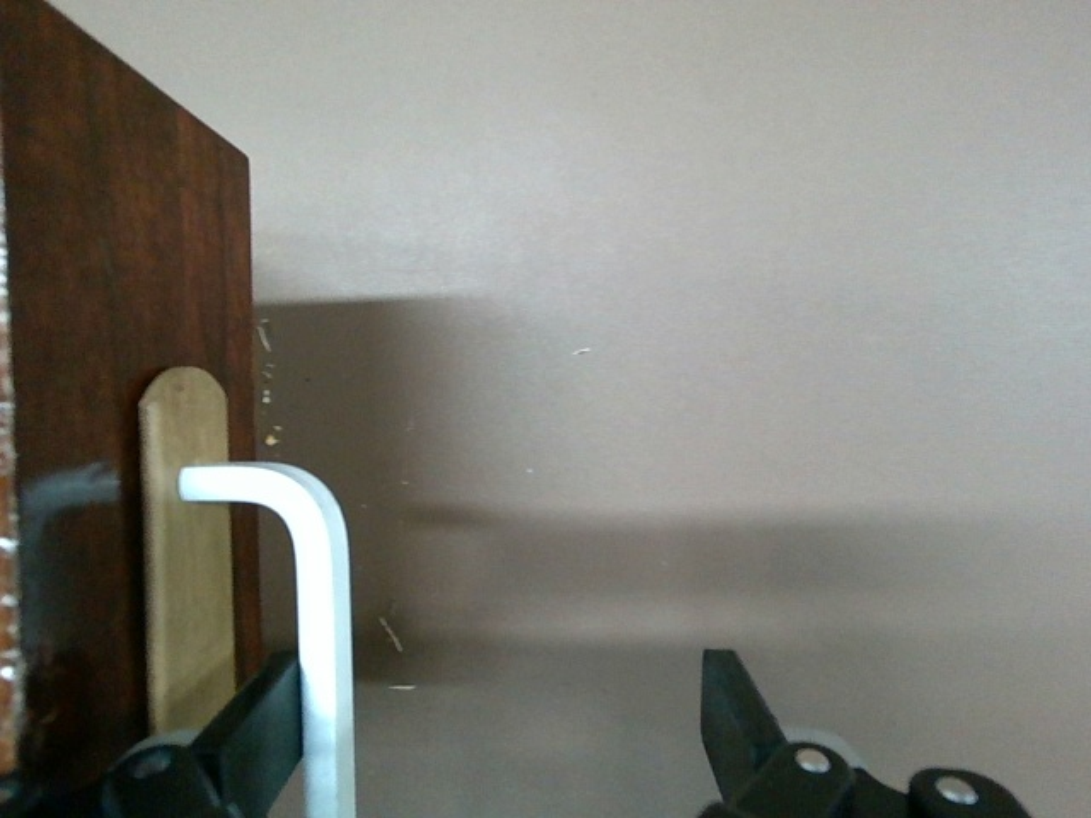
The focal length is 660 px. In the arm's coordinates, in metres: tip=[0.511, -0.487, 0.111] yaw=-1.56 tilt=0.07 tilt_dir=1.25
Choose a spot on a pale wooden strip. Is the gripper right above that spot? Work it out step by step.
Pale wooden strip: at (183, 547)
Going straight down, the gripper lands at: (546, 543)
Error right in the picture ≈ -0.067 m
Error up in the picture ≈ 0.037 m
Picture right, in the arm's axes = (cos(yaw), sin(yaw)) = (cos(-1.56), sin(-1.56)) = (0.011, -1.000)
Picture up, in the arm's axes = (-sin(yaw), cos(yaw)) = (1.000, 0.011)
Move = error right × picture right + error up × picture up = -0.067 × (0.011, -1.000) + 0.037 × (1.000, 0.011) = (0.036, 0.067) m
Goal = tip + move = (0.511, -0.487) + (0.036, 0.067) = (0.547, -0.420) m
Distance to move = √(0.036² + 0.067²) = 0.076 m
Lined up (within 0.02 m)? 0.076 ≥ 0.02, so no
